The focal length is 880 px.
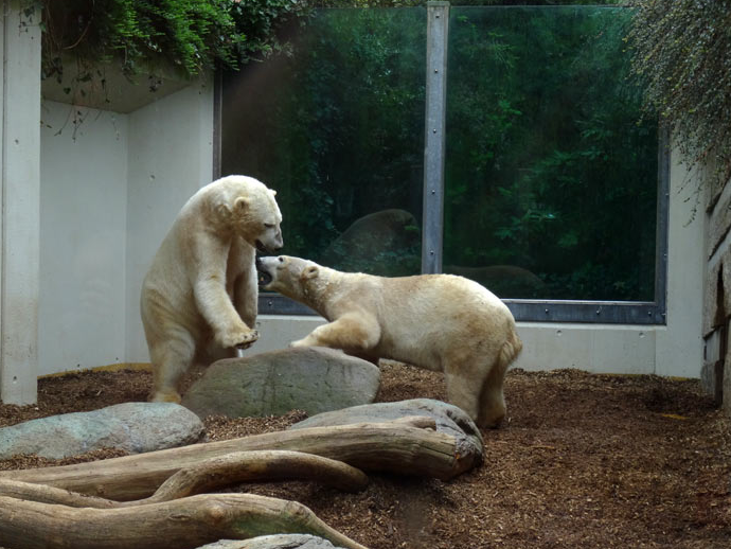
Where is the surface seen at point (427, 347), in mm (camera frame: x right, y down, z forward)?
(388, 455, 5526)

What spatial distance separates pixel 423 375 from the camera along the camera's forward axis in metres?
7.85

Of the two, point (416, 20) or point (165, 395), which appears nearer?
point (165, 395)

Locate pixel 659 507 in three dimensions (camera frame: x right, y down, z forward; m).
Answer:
(1.29, 1.02, 3.84)

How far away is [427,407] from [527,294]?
421 centimetres

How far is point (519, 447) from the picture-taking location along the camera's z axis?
4801 millimetres

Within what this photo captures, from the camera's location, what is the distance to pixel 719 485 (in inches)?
161

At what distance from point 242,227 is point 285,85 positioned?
348 cm

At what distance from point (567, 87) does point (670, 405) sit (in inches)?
127

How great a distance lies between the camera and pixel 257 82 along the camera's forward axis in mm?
8699

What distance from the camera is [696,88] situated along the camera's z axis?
459cm

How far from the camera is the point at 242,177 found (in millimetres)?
5688

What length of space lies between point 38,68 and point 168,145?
2549 millimetres

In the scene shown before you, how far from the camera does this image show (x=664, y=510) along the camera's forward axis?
380 cm

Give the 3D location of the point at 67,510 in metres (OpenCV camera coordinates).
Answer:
(-0.93, 0.74, 2.77)

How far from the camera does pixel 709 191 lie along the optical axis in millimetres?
7548

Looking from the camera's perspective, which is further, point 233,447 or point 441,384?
point 441,384

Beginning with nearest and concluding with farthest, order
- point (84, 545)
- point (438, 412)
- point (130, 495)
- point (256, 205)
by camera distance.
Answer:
point (84, 545) < point (130, 495) < point (438, 412) < point (256, 205)

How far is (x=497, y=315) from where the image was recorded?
533cm

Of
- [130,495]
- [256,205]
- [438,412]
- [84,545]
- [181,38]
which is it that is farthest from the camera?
[181,38]

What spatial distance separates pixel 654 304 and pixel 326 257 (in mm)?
3101

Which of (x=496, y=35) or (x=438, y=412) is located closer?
(x=438, y=412)

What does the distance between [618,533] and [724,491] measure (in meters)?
0.81
